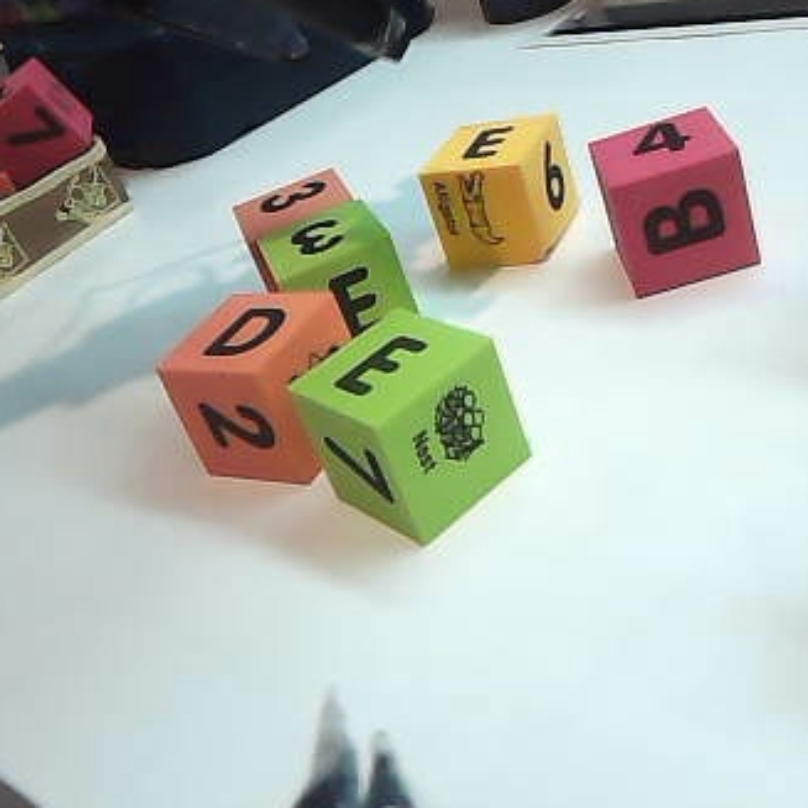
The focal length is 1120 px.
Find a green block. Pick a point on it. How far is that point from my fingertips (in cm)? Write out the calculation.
Where the fingertips would meet: at (359, 772), depth: about 9.6 cm
Green block: at (408, 411), depth: about 34.2 cm
Ahead = object depth - fingertip depth = 34.2 - 9.6 = 24.6 cm
Right of the fingertips: about -0.8 cm
Down from the fingertips: about -1.4 cm
Straight-line distance = sqrt(ahead^2 + right^2 + down^2) = sqrt(24.6^2 + (-0.8)^2 + (-1.4)^2) = 24.7 cm
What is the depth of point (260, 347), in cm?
39.8
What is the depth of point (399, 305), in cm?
46.3
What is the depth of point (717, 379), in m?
0.388
